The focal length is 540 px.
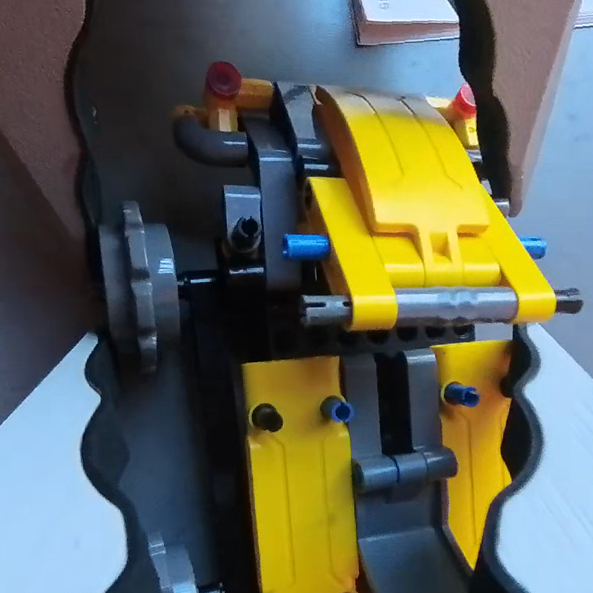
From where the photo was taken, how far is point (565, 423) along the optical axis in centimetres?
9.3

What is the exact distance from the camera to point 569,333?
0.174 meters

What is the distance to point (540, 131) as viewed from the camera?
0.129 meters

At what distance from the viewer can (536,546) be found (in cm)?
6.8

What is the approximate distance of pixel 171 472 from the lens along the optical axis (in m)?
0.151

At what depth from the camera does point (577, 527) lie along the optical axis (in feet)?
0.234

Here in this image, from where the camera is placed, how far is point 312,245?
0.104 m

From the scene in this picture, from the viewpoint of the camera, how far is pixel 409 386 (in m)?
0.125

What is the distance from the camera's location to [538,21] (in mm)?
109
